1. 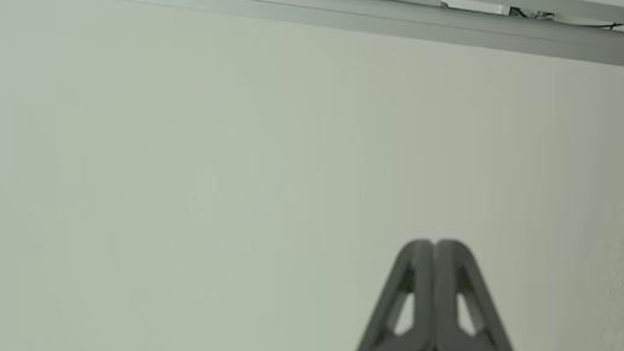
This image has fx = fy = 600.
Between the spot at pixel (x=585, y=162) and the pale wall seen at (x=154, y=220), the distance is 57.4 cm.
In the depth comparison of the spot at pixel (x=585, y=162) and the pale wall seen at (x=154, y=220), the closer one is the spot at pixel (x=585, y=162).
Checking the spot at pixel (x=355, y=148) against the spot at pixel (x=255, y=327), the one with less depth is the spot at pixel (x=355, y=148).
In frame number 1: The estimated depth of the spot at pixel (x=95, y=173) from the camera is 83.8 cm.
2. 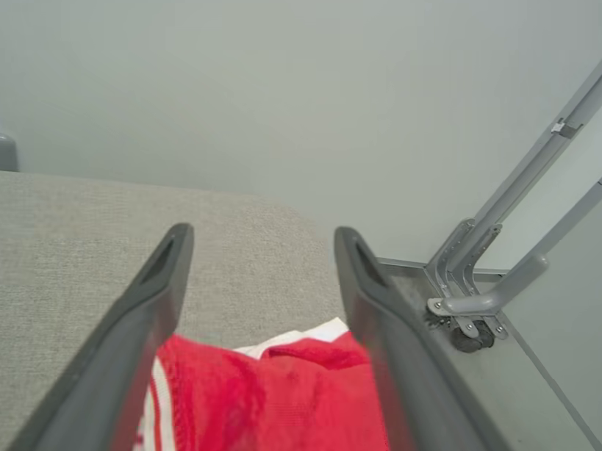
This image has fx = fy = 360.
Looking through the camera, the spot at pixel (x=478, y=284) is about 104.2 cm away.
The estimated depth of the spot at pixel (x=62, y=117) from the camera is 53.0 cm.
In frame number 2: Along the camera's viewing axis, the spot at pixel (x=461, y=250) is 97.1 cm out.
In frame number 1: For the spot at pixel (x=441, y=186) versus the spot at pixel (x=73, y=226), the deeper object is the spot at pixel (x=73, y=226).
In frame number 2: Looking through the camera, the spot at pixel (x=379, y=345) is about 7.9 cm away.
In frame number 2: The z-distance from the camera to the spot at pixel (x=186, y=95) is 56.1 cm.
